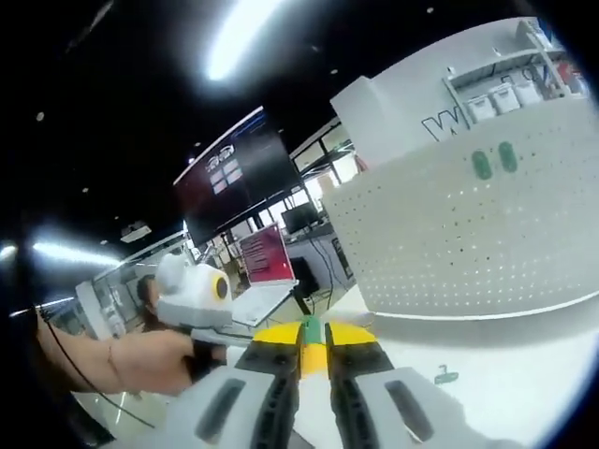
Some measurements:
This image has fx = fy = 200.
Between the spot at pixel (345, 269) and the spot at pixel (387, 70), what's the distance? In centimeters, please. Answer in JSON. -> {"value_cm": 293.4}
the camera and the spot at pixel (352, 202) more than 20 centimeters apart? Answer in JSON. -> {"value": true}
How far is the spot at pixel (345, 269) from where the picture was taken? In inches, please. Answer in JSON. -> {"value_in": 103.0}
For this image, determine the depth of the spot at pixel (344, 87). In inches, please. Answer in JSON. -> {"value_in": 94.7}
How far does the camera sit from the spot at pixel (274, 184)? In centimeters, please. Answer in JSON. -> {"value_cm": 65.0}
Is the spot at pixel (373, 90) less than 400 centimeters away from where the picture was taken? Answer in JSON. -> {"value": true}
